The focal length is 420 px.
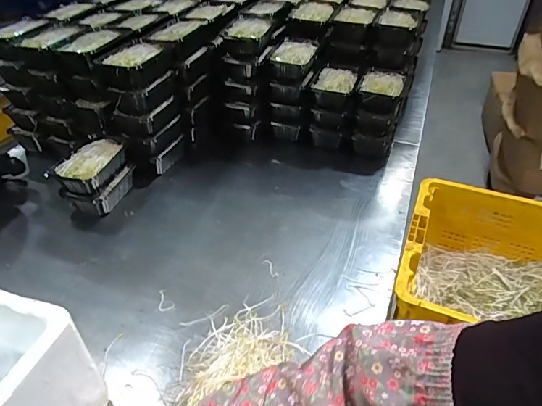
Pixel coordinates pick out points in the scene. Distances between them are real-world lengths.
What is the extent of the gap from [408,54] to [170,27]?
67.2 cm

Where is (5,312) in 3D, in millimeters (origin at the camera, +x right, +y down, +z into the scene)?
(-338, 140, 530)

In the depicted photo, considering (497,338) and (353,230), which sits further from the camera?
(353,230)

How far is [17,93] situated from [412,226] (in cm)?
102.9

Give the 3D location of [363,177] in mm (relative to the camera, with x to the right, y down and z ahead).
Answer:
(246, -66, 1105)

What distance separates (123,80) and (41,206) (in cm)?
37.7

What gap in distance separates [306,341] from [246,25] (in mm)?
780

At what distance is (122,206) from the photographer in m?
1.011

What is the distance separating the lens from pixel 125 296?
815mm

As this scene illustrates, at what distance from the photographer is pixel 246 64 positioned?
109.2cm

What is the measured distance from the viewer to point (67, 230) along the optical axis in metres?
0.948

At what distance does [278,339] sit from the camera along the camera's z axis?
0.730 metres

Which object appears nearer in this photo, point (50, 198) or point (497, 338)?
point (497, 338)

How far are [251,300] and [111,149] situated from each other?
1.602ft

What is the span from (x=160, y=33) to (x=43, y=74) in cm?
29.9

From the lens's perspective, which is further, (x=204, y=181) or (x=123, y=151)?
(x=204, y=181)

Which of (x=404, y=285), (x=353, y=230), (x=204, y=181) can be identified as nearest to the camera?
(x=404, y=285)

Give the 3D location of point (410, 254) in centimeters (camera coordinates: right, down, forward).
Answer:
(26.7, 9.8, 79.6)

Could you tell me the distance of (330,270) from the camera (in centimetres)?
86.7

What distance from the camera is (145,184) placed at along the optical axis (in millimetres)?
1068

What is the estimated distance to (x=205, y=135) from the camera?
1208 millimetres

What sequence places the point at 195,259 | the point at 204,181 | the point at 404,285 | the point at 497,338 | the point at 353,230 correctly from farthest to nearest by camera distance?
the point at 204,181 > the point at 353,230 > the point at 195,259 > the point at 404,285 > the point at 497,338

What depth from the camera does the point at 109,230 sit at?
948mm
